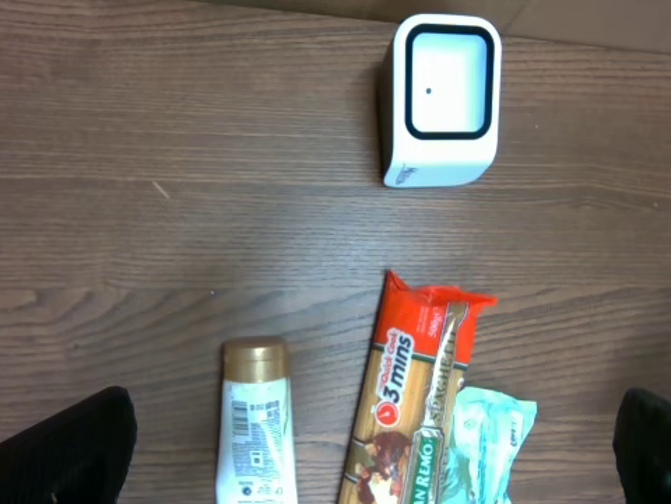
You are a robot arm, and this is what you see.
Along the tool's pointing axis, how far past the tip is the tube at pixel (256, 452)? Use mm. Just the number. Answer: 162
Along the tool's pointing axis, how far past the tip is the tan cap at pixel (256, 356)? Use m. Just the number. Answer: 0.197
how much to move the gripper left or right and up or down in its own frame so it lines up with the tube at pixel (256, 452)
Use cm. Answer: left by 8.1 / down by 20.4
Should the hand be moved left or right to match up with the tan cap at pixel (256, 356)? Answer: left
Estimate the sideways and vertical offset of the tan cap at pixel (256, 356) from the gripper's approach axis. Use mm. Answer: left by 82 / down by 143
